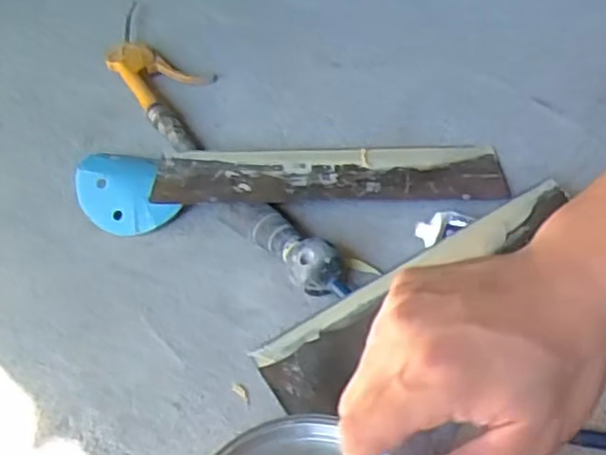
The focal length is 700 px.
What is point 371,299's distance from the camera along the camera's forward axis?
1.853 ft

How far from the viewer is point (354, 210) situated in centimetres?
64.6

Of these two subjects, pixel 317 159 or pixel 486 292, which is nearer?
pixel 486 292

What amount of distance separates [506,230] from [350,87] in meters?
0.273

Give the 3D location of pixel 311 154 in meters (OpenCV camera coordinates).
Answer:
(0.008, -0.073, 0.696)

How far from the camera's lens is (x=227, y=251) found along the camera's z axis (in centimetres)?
64.2

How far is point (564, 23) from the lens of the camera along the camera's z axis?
81.8 cm

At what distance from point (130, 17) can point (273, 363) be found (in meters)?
0.533

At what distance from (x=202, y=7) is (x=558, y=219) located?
66.6 cm

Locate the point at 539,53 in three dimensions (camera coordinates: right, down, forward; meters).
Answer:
(0.269, -0.197, 0.787)

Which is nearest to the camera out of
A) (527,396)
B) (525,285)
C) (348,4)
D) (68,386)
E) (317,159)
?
(527,396)

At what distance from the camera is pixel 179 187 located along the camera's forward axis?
657mm

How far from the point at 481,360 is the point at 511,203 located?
0.373m

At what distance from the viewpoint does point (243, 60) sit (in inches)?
32.24

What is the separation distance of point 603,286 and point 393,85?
0.526m

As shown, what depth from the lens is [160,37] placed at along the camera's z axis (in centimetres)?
84.5

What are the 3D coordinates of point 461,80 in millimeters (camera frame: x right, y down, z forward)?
(175, -163, 769)

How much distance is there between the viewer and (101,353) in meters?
0.584

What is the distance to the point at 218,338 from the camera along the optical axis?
1.917 feet

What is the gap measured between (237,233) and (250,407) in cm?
16.9

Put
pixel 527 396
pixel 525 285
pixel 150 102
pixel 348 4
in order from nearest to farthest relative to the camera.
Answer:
1. pixel 527 396
2. pixel 525 285
3. pixel 150 102
4. pixel 348 4

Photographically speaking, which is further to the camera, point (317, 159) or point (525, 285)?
point (317, 159)
